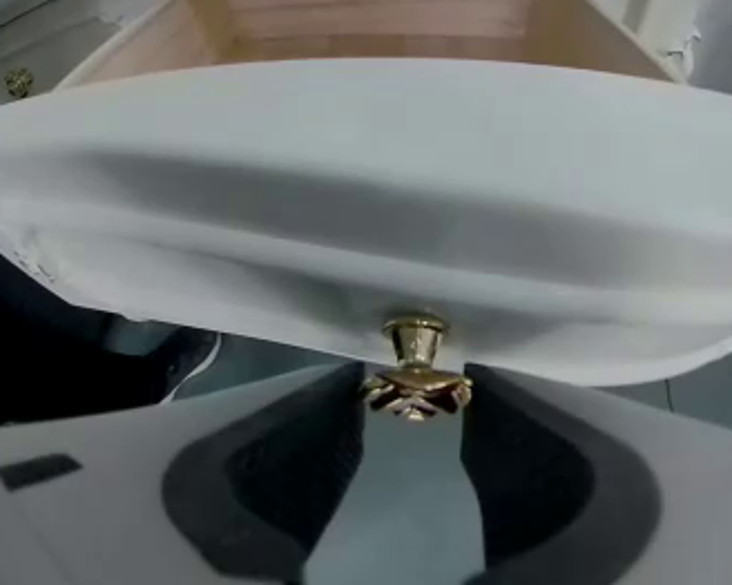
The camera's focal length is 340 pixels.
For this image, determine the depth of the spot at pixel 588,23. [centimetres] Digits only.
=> 13
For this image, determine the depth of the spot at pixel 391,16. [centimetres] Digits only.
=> 23
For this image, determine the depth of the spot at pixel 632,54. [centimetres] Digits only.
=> 11
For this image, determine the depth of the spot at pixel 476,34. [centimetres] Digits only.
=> 23
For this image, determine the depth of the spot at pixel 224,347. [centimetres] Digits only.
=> 76
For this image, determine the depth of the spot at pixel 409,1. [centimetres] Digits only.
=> 22
